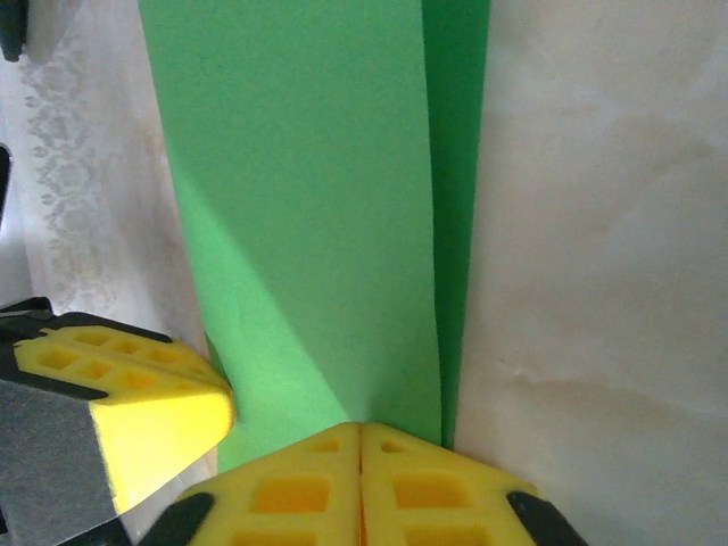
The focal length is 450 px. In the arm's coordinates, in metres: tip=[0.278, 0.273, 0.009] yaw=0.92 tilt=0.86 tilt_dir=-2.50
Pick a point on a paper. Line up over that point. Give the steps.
Paper: at (294, 101)
Spot straight below the gripper: (377, 441)
Error right in the image ≈ -0.016 m
Error up in the image ≈ 0.069 m
Image right, in the arm's axes = (cos(yaw), sin(yaw)) = (cos(0.92), sin(0.92)) = (0.606, 0.796)
Image up, in the arm's axes = (-sin(yaw), cos(yaw)) = (-0.796, 0.606)
Move = error right × image right + error up × image up = -0.016 × (0.606, 0.796) + 0.069 × (-0.796, 0.606) = (-0.065, 0.029) m
Goal = tip + move = (0.278, 0.273) + (-0.065, 0.029) = (0.213, 0.302) m
Length of the move = √((-0.065)² + 0.029²) = 0.071 m
Lined up already (within 0.02 m)? 0.071 ≥ 0.02, so no
